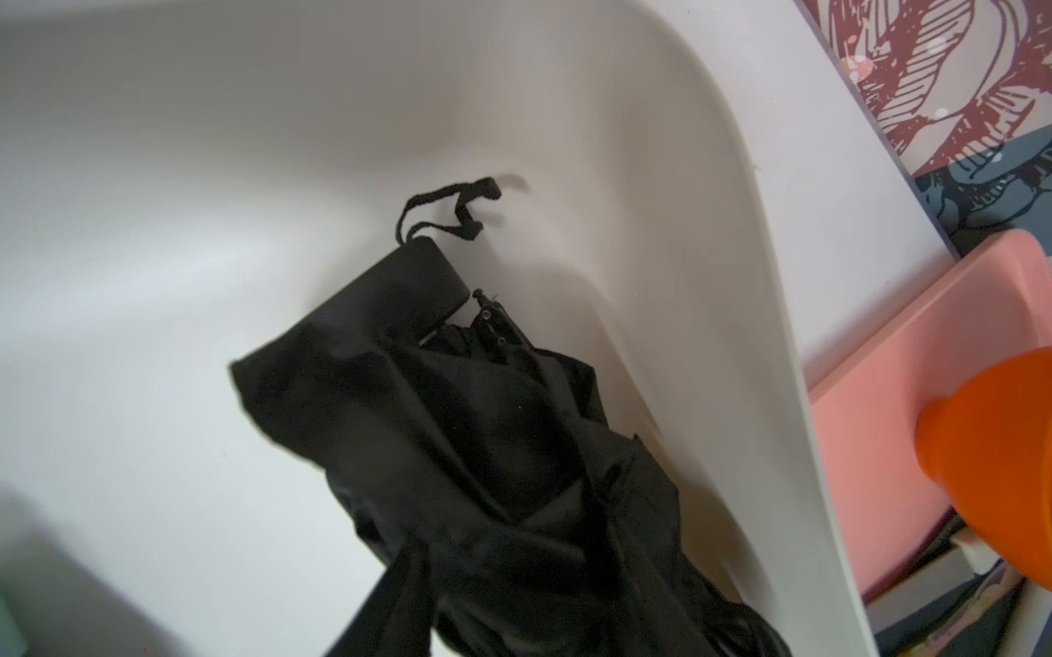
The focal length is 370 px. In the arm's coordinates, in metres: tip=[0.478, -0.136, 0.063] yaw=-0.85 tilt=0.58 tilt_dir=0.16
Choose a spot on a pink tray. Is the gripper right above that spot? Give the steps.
Pink tray: pixel (860, 404)
Where the gripper would land: (479, 466)
Gap right in the image: about 0.206 m
Gap up in the image: about 0.010 m
Image right, in the arm's axes = (cos(yaw), sin(yaw)) = (cos(-0.85), sin(-0.85)) = (0.660, -0.751)
Image up, in the arm's axes = (-sin(yaw), cos(yaw)) = (0.751, 0.660)
Move = gap right * image right + gap up * image up = 0.206 * (0.660, -0.751) + 0.010 * (0.751, 0.660) = (0.143, -0.148) m
Target = tip + move = (0.478, -0.136) + (0.143, -0.148) = (0.621, -0.284) m
Distance to move = sqrt(0.143^2 + (-0.148)^2) = 0.206 m
Lined up (within 0.02 m)? 0.206 >= 0.02, so no
